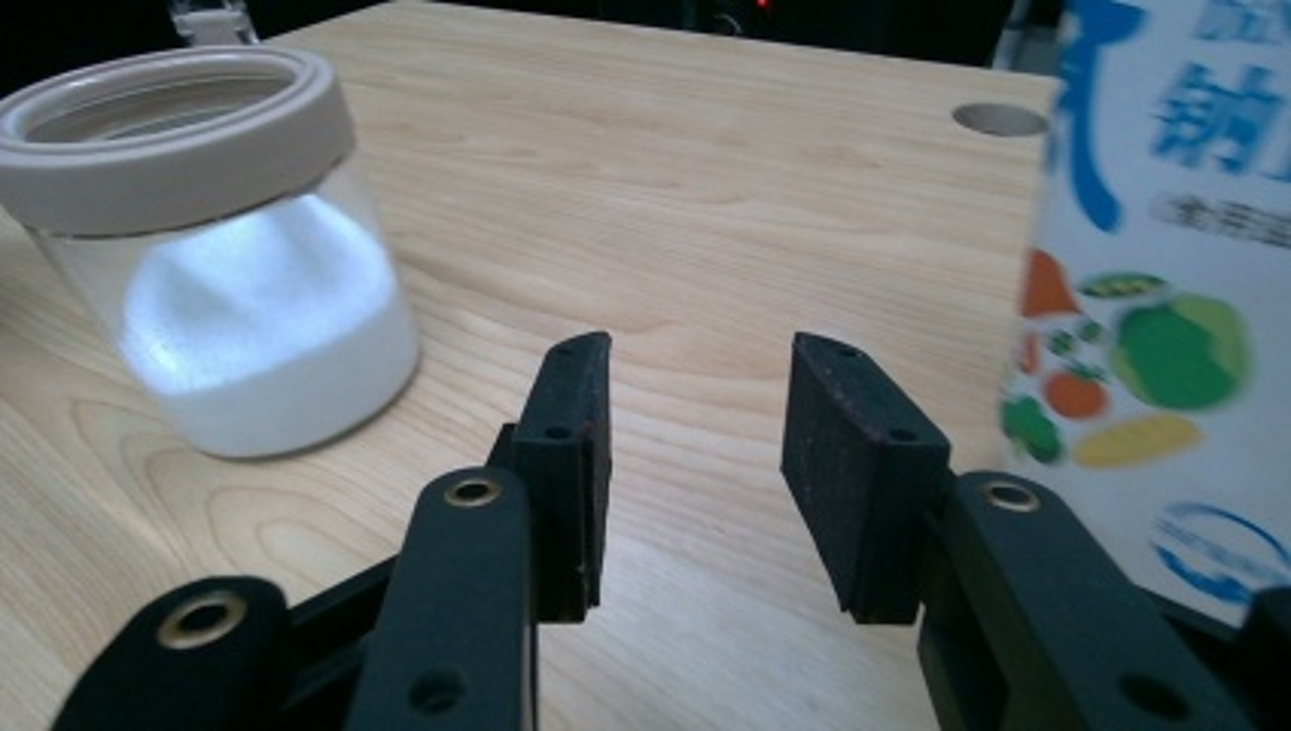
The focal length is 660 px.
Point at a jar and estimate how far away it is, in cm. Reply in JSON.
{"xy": [187, 193], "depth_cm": 13.9}
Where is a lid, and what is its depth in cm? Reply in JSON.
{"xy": [153, 141], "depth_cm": 13.4}
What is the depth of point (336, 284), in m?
0.18
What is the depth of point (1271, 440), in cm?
9.7
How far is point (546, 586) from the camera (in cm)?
7.8
